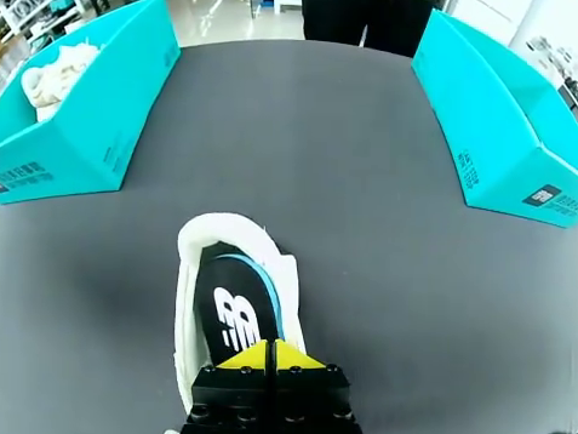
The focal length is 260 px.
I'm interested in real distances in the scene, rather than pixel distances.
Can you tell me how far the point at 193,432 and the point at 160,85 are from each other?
1.395 ft

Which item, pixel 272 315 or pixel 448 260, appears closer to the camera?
pixel 272 315

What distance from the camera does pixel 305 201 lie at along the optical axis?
260 mm

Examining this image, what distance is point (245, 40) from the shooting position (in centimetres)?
38.8

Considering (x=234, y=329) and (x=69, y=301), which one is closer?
(x=234, y=329)

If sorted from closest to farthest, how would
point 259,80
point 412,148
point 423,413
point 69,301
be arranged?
1. point 423,413
2. point 69,301
3. point 412,148
4. point 259,80

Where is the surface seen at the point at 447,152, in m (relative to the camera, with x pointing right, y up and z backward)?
(0.224, 0.097, -0.302)

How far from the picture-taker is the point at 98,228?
0.240 meters

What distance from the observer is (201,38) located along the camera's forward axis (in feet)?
5.636

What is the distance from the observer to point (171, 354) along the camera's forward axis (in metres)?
0.195

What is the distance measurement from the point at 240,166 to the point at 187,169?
6.2 cm

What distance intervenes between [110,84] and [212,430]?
0.318 meters

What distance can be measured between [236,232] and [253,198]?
123 mm

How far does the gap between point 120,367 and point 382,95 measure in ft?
1.587

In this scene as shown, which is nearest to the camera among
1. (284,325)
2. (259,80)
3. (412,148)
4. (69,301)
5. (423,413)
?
(284,325)

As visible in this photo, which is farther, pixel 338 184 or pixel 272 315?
pixel 338 184

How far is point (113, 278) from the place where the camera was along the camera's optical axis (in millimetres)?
220

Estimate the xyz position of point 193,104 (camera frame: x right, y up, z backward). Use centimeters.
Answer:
(-12.9, 16.0, -31.3)

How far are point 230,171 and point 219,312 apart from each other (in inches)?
6.59

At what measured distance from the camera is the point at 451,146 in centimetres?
29.7

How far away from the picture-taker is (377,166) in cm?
28.2

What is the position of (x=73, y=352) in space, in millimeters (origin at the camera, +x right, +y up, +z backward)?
(-248, -147, -181)

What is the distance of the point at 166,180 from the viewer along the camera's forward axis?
26.5 cm
